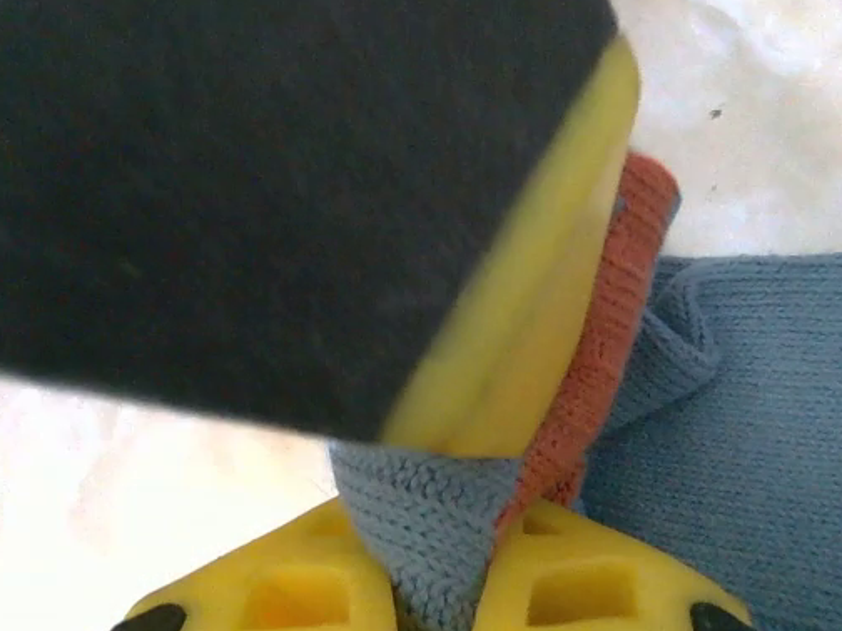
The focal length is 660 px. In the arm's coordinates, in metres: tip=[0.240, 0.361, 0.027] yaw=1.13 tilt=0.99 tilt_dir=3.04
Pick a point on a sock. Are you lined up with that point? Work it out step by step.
Sock: at (765, 449)
Spot straight below the gripper: (466, 545)
Offset right in the image ~ 0.048 m
Offset up in the image ~ 0.011 m
Image right, in the arm's axes = (cos(yaw), sin(yaw)) = (cos(1.13), sin(1.13)) = (0.427, 0.904)
Image up, in the arm's axes = (-sin(yaw), cos(yaw)) = (-0.904, 0.427)
Move = offset right * image right + offset up * image up = 0.048 * (0.427, 0.904) + 0.011 * (-0.904, 0.427) = (0.011, 0.048) m
Target = tip + move = (0.240, 0.361) + (0.011, 0.048) = (0.251, 0.409) m
Distance to move = sqrt(0.011**2 + 0.048**2) = 0.049 m
Lined up (within 0.02 m)? 0.049 >= 0.02, so no
